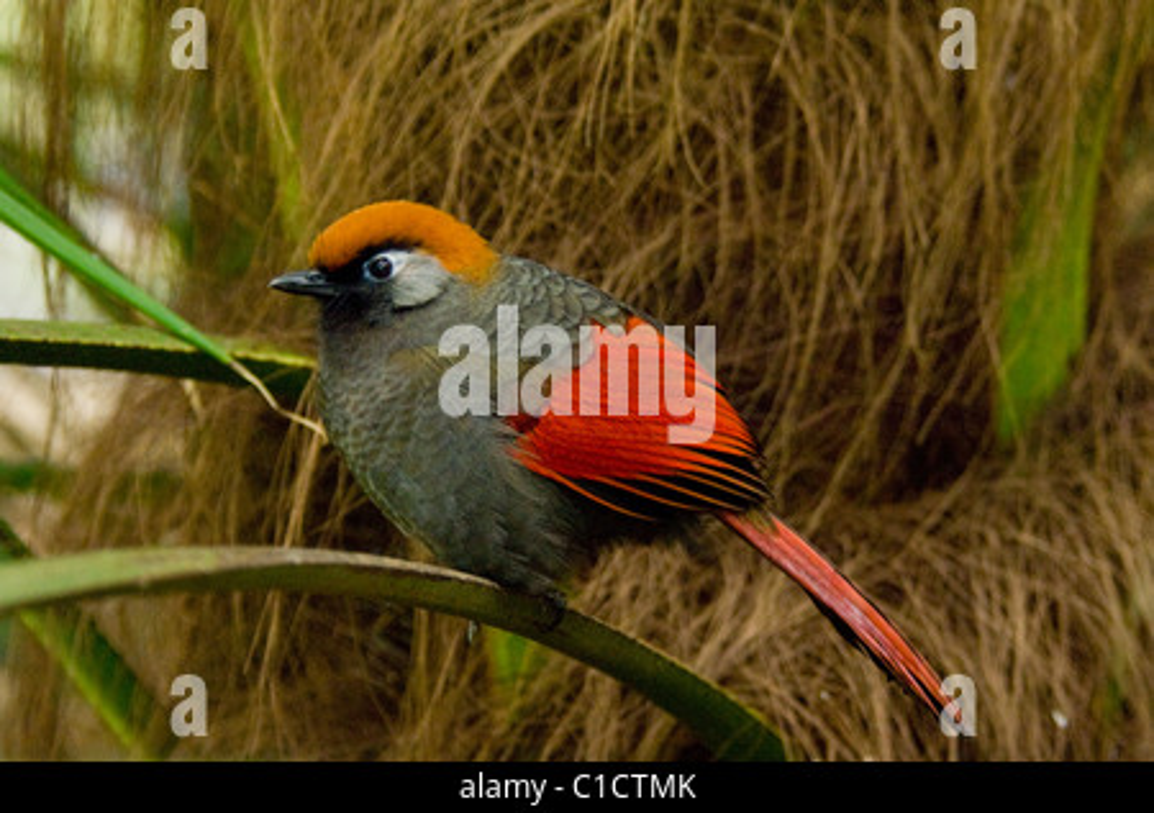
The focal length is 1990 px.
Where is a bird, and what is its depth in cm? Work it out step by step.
Location: (537, 416)
Edge pixels: (291, 273), (947, 698)
Apparent size = sqrt((947 - 291)^2 + (698 - 273)^2) = 782 px
Real size: about 23.0 cm
Depth = focal length * real size / apparent size = 1990 * 23.0 / 782 = 58.5 cm
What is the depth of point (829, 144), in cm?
68.5
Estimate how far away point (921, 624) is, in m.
0.67
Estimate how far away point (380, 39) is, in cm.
66.5
